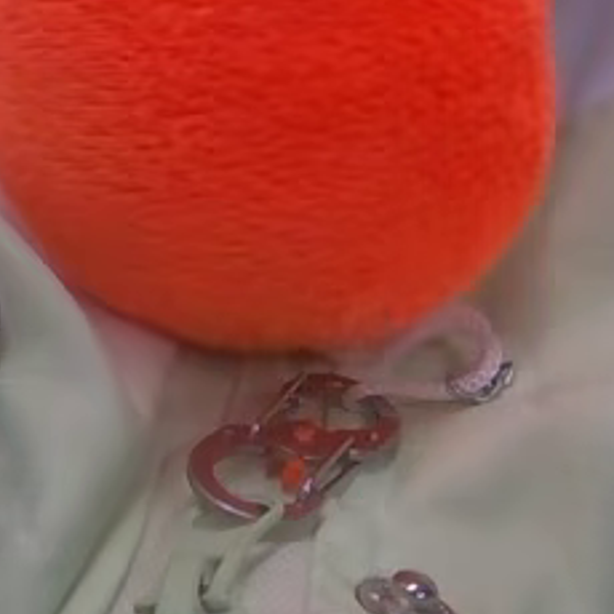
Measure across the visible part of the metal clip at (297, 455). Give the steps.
True size: about 1.3 cm
Edge pixels: (267, 409), (325, 496)
Apparent size = sqrt((325 - 267)^2 + (496 - 409)^2) = 105 px
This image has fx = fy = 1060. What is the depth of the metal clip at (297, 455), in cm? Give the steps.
Depth = focal length * true size / apparent size = 1060 * 1.3 / 105 = 13.1 cm
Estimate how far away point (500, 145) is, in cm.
10.4
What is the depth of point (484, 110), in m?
0.101
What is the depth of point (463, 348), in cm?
12.7
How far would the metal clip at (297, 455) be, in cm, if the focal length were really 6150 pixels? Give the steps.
Depth = focal length * true size / apparent size = 6150 * 1.3 / 105 = 76.1 cm
